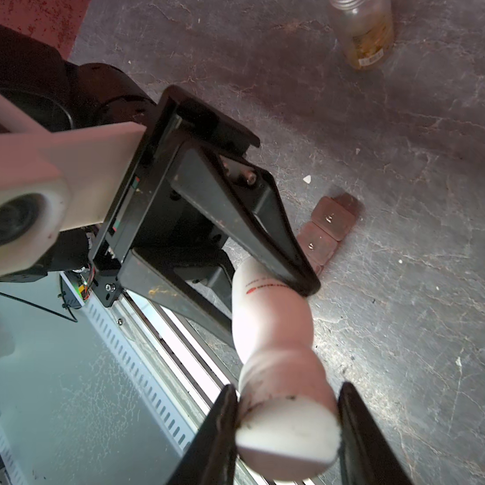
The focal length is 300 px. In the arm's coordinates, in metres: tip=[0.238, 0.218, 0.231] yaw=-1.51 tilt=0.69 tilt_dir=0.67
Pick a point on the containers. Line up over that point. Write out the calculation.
Containers: pixel (332, 226)
Spot straight below the gripper: (279, 403)
Error right in the picture ≈ -0.035 m (as if seen from straight overhead; perspective puts the point's pixel right of the landing spot)
Error up in the picture ≈ 0.073 m
Picture right, in the arm's axes = (cos(yaw), sin(yaw)) = (cos(-1.51), sin(-1.51)) = (0.061, -0.998)
Picture up, in the arm's axes = (-sin(yaw), cos(yaw)) = (0.998, 0.061)
Move = error right × picture right + error up × picture up = -0.035 × (0.061, -0.998) + 0.073 × (0.998, 0.061) = (0.071, 0.039) m
Target = tip + move = (0.238, 0.218) + (0.071, 0.039) = (0.309, 0.257) m
Distance to move = √(0.071² + 0.039²) = 0.081 m
Lined up before moving (within 0.02 m)? 0.081 ≥ 0.02, so no
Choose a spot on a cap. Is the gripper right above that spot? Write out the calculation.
Cap: pixel (288, 438)
Spot straight below the gripper: (279, 403)
Error right in the picture ≈ 0.008 m
Error up in the picture ≈ -0.003 m
Picture right, in the arm's axes = (cos(yaw), sin(yaw)) = (cos(-1.51), sin(-1.51)) = (0.061, -0.998)
Picture up, in the arm's axes = (-sin(yaw), cos(yaw)) = (0.998, 0.061)
Move = error right × picture right + error up × picture up = 0.008 × (0.061, -0.998) + (-0.003) × (0.998, 0.061) = (-0.003, -0.008) m
Target = tip + move = (0.238, 0.218) + (-0.003, -0.008) = (0.235, 0.210) m
Distance to move = √((-0.003)² + (-0.008)²) = 0.009 m
Lined up (within 0.02 m)? 0.009 < 0.02, so yes
